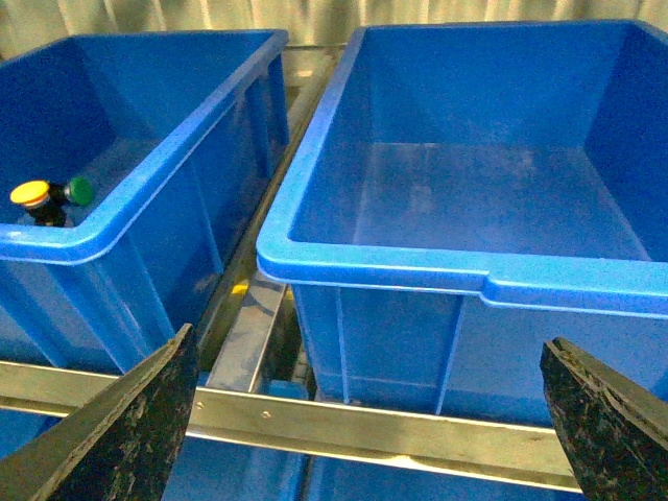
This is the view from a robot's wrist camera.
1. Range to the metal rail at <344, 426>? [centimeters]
32.1 cm
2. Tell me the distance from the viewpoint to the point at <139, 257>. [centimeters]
28.0 cm
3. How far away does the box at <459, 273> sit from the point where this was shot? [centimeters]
19.6 cm
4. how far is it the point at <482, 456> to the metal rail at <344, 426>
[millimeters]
106 mm
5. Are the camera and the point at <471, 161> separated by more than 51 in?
No
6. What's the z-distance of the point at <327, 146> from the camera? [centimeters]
33.7 cm
